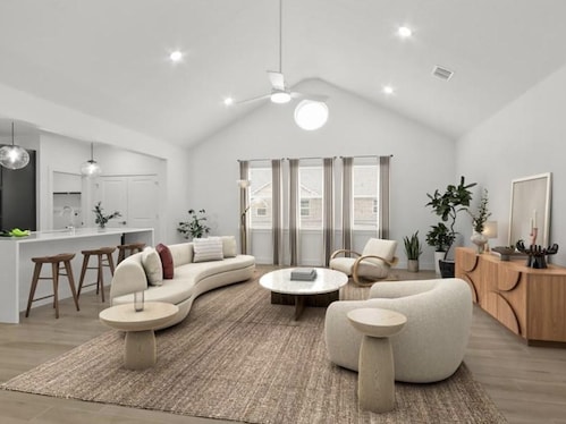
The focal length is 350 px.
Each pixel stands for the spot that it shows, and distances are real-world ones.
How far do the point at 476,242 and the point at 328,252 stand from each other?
3415mm

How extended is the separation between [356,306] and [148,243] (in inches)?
190

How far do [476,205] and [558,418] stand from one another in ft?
14.6

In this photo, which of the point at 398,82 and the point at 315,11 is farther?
the point at 398,82

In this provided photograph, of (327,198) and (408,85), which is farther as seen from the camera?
(327,198)

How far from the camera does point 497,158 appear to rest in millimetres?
5137

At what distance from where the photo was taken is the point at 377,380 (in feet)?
7.09

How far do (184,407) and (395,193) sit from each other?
244 inches

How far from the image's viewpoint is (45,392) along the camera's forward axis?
239cm

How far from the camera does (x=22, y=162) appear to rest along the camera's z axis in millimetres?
4572

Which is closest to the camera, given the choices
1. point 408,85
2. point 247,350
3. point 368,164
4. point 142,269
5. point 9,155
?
point 247,350

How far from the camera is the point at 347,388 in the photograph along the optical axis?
2432mm

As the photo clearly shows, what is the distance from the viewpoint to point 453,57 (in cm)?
424

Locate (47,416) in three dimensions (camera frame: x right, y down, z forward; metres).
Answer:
(-1.46, 1.27, 2.14)

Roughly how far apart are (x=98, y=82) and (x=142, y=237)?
2814mm

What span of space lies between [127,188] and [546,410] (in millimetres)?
8032

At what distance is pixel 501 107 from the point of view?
16.1 ft

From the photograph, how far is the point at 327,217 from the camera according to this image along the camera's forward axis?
7536mm

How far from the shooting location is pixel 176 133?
7.26 meters

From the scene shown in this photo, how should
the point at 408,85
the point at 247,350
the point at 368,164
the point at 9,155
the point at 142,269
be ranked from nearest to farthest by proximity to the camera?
the point at 247,350 < the point at 142,269 < the point at 9,155 < the point at 408,85 < the point at 368,164

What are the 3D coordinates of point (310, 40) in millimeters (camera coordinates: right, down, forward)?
(453, -2866, 5807)

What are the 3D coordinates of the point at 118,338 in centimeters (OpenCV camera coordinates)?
(-160, 123, 338)
